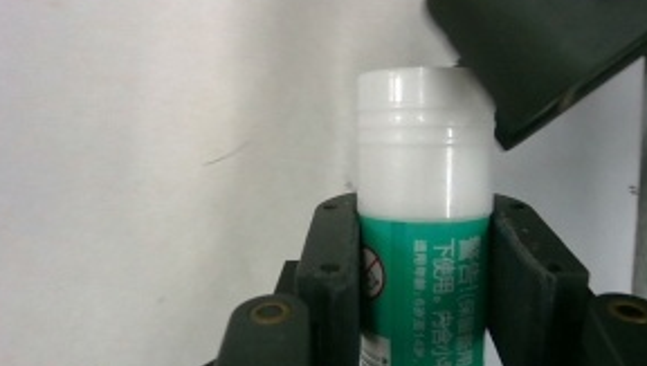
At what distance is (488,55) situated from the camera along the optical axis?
0.208 feet

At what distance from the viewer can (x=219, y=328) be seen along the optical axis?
5.61 inches

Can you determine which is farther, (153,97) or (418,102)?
(153,97)

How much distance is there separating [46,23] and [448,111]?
0.440 feet

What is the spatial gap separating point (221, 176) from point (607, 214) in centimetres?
12.3

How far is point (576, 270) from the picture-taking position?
0.060 m

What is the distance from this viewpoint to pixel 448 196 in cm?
7.2

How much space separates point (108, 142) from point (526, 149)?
0.127 m

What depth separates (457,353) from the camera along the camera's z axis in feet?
0.245

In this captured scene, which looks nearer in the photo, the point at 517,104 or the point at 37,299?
the point at 517,104

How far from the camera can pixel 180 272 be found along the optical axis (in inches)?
5.70

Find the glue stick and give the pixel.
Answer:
(423, 268)

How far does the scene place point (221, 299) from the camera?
144 millimetres

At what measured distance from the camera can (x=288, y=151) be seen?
0.492ft

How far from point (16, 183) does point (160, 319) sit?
5.6 centimetres

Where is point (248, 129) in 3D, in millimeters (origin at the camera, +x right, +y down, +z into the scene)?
(-22, -16, 151)

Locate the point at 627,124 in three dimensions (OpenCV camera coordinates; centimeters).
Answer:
(10.2, -2.0, 15.3)
